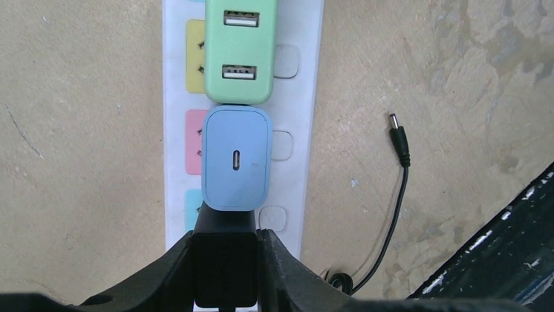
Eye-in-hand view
**Tell me the distance between the camera and the blue adapter at x=236, y=125. (Unit: centimetres) Roughly is fine.**
14 centimeters

**i wonder if the blue adapter at x=236, y=125 is wider than 5 centimeters**
no

**Need to know how long the blue adapter at x=236, y=125 is before moving on. (Unit: centimetres) Roughly is fine.**
5 centimeters

